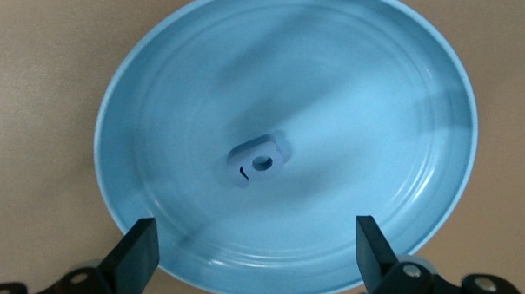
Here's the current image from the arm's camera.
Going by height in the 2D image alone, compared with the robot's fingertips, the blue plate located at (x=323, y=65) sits higher.
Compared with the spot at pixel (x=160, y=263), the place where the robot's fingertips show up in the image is higher.
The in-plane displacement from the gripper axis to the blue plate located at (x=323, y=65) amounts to 3.4 centimeters to the right and 7.6 centimeters up.
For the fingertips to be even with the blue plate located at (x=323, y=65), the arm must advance 2.0 centimeters.
